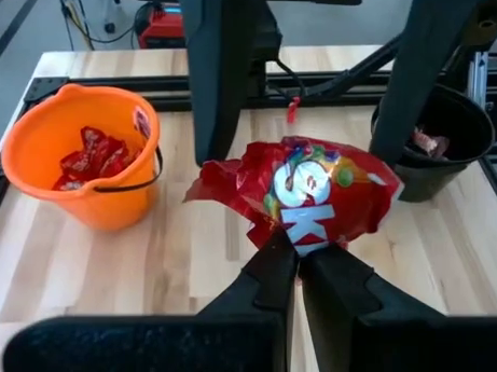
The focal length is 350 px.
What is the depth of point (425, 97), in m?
0.090
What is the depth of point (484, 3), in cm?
10.6
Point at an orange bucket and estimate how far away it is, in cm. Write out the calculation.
Pixel: (81, 155)
Edges: (24, 114), (154, 181)
Size in the image = sqrt((154 - 24)^2 + (181 - 114)^2) = 146 px
True size: about 17.2 cm
Depth = focal length * true size / size in the image = 350 * 17.2 / 146 = 41.2 cm
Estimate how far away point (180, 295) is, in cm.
42.2
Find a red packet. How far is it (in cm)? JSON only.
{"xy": [308, 195], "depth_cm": 8.8}
